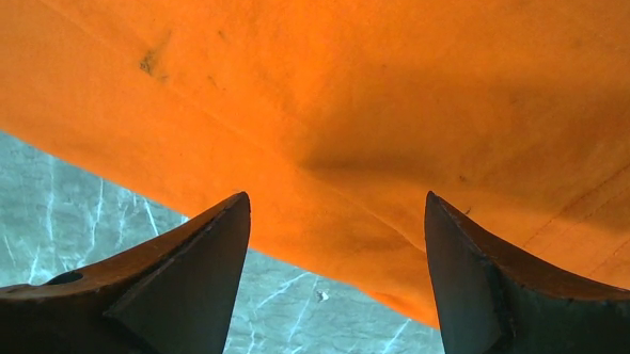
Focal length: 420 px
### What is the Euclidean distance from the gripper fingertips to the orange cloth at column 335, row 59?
53 millimetres.

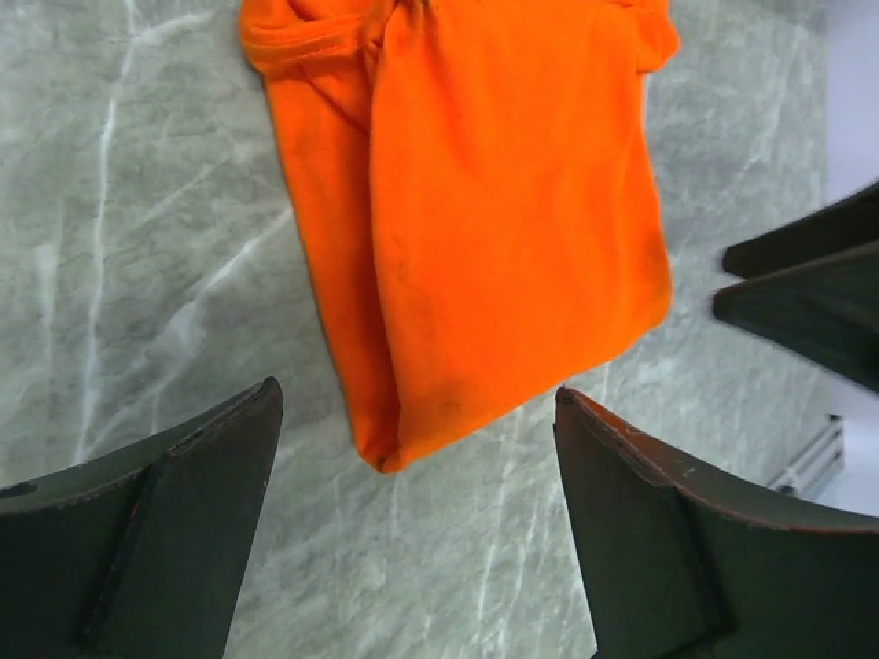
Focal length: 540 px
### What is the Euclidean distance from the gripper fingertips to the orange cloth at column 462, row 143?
103 millimetres.

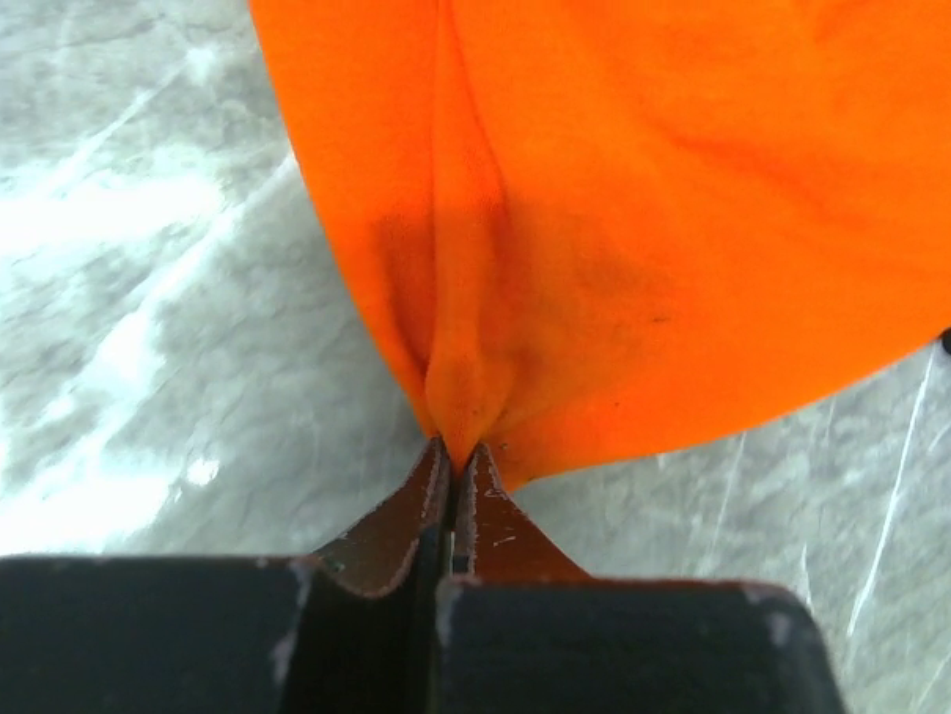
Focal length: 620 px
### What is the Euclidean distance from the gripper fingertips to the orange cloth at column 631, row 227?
75 millimetres.

